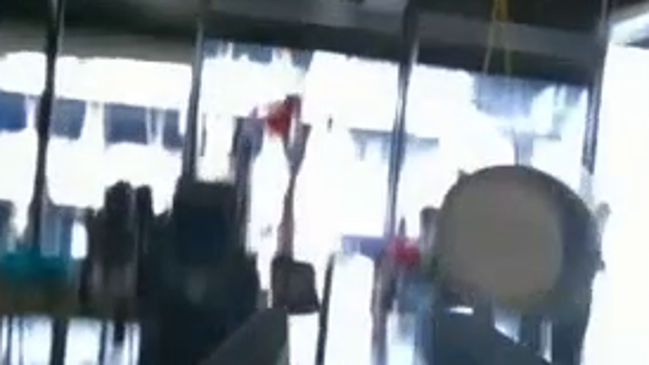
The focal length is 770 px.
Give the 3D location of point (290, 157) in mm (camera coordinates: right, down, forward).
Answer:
(-165, -113, 3656)

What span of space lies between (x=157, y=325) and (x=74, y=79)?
3.28m

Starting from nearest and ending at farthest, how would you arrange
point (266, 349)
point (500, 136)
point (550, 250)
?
point (266, 349), point (550, 250), point (500, 136)

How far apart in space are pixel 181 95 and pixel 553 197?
10.801 feet

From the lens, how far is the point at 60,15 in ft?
12.02

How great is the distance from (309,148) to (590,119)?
1465 mm

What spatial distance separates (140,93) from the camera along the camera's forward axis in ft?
12.05

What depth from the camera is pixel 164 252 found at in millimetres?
621

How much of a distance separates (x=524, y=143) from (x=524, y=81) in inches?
12.46

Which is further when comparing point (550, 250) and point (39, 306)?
point (39, 306)

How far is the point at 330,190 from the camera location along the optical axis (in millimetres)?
3719

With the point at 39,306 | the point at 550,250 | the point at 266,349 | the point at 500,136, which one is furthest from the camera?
the point at 500,136

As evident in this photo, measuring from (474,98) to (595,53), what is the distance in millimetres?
701

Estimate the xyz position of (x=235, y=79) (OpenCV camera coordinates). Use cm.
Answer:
(-43.0, -49.1, 373.2)

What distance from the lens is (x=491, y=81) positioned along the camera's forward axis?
3938 mm

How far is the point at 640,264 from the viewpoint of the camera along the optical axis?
3.93 metres

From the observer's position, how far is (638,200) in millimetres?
3958

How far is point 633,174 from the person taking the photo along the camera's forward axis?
3.97 m

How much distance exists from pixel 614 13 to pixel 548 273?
152.84 inches

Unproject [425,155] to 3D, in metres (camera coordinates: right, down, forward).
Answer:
(0.490, -0.129, 3.815)

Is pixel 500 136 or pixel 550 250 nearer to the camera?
pixel 550 250

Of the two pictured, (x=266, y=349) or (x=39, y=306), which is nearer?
(x=266, y=349)

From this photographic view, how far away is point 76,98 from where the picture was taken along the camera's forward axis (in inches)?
142.70
